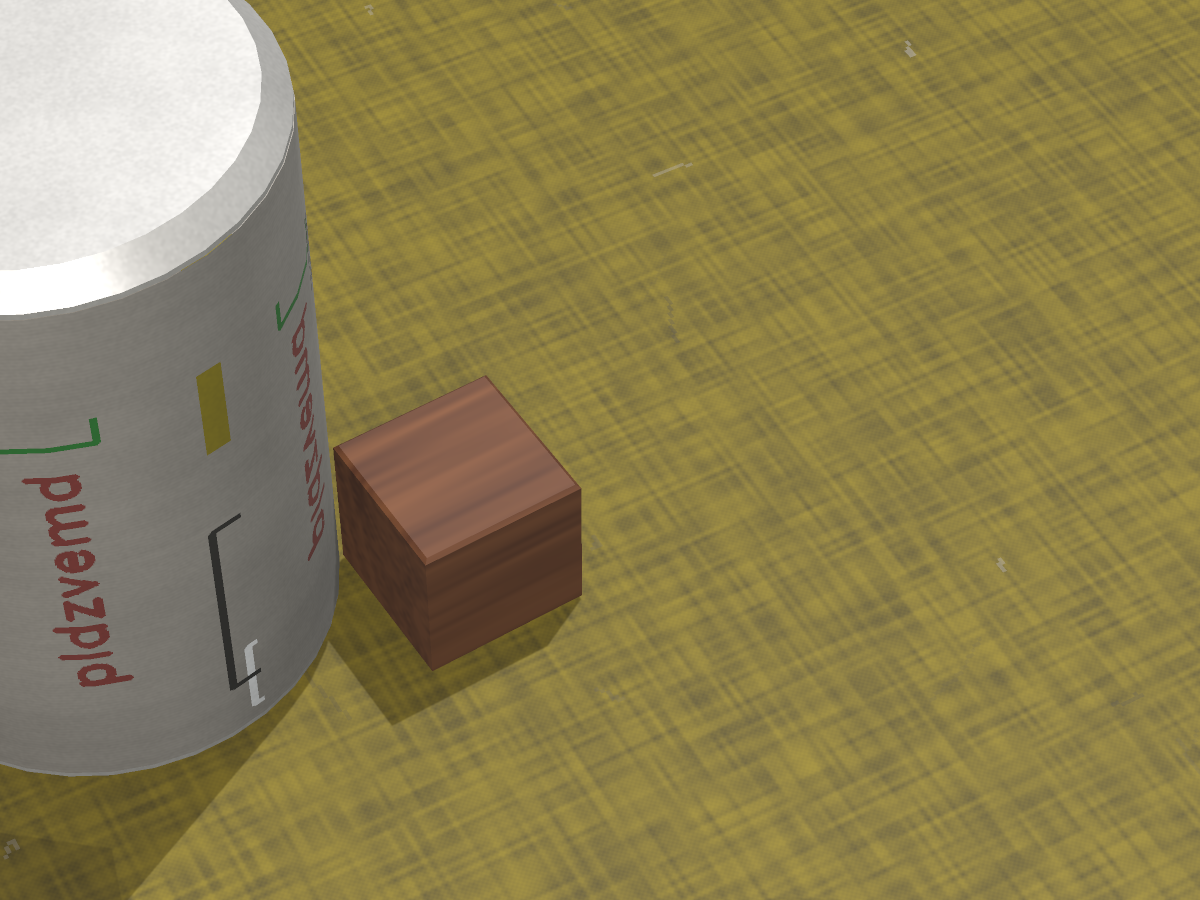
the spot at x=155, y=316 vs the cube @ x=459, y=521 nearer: The spot at x=155, y=316.
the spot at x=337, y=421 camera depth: 54.6 centimetres.
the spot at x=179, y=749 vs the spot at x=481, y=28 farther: The spot at x=481, y=28.
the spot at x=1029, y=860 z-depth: 48.9 centimetres.
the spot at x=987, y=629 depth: 51.7 centimetres.
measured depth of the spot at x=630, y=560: 52.6 centimetres.
